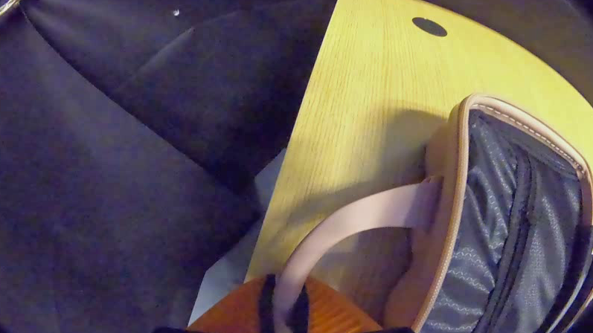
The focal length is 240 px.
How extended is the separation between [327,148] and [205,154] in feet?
1.102

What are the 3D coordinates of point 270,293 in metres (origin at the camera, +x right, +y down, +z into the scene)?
(-0.013, 0.076, 0.110)

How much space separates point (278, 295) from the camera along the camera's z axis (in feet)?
0.352

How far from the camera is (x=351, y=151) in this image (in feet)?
0.609

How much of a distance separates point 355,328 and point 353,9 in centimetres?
38.2

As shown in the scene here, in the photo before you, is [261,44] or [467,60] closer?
[467,60]

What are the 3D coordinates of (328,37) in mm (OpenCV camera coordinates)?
(37, -168, 239)

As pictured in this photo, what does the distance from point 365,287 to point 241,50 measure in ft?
1.462

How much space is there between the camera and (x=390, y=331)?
0.213 ft

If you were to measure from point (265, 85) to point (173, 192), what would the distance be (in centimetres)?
30.1

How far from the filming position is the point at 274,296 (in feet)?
0.353

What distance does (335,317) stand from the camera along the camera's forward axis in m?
0.086

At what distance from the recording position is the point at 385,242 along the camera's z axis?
0.151m

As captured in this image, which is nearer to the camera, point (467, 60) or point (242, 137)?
point (467, 60)

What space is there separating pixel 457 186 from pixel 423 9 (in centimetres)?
37.1

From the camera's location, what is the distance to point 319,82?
21.2cm

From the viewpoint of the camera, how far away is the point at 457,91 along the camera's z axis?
210 mm

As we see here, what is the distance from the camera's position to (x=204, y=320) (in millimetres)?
76

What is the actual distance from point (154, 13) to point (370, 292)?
45.6 centimetres

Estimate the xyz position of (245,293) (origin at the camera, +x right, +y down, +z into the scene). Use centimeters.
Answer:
(-2.6, 7.5, 10.7)

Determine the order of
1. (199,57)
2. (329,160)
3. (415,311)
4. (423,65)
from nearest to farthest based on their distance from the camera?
(415,311)
(329,160)
(423,65)
(199,57)

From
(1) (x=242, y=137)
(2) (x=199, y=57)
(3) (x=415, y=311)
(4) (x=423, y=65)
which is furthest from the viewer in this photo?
(1) (x=242, y=137)
